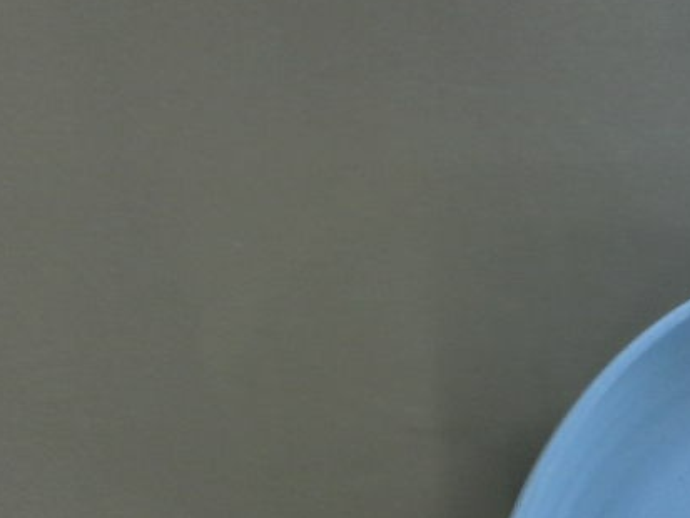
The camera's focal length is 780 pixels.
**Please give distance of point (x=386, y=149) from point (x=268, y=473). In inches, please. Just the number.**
3.6

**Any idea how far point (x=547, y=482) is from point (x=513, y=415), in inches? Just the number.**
1.2

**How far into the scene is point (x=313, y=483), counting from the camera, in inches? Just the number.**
7.8

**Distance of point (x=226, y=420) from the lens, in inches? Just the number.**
7.8

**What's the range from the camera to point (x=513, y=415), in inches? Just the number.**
8.1

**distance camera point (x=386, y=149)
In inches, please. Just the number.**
8.4

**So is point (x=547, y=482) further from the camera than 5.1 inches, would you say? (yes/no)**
Yes.

